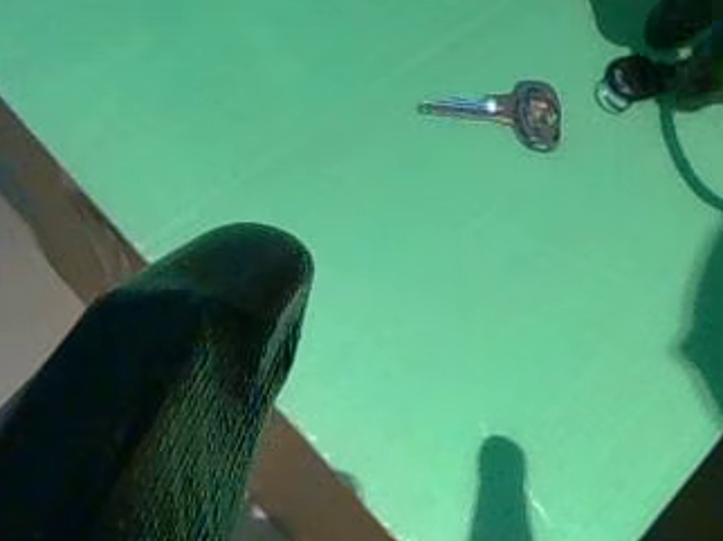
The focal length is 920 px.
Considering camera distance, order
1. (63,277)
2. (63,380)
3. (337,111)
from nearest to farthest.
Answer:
(63,380)
(337,111)
(63,277)

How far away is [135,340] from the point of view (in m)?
0.075

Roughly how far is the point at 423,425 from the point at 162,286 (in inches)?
7.13

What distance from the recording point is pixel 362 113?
306 mm

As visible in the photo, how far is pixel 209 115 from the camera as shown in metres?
0.300

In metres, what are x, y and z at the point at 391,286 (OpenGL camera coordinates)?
(0.010, -0.005, -0.276)

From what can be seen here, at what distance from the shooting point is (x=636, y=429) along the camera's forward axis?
0.858ft

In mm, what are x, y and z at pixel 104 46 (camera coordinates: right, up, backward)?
(-82, 73, -309)

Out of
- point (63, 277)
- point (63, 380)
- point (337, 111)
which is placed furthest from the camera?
point (63, 277)

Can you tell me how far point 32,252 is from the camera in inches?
34.82

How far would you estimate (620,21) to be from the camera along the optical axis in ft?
1.108

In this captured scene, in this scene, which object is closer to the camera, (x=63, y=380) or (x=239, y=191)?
(x=63, y=380)

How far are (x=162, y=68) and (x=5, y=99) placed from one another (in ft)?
0.154

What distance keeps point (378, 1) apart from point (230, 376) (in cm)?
27.1

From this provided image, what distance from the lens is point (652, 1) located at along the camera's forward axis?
0.345 metres

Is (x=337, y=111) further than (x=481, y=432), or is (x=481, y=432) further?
(x=337, y=111)

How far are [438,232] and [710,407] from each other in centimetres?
9.8

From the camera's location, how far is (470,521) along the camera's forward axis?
0.807 feet

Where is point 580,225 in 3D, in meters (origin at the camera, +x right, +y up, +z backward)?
(0.071, 0.014, -0.292)

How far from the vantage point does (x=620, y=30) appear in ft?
1.102

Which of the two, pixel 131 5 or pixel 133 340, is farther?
pixel 131 5

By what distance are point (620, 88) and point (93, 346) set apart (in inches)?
11.00

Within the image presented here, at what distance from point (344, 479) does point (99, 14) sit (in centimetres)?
17.6
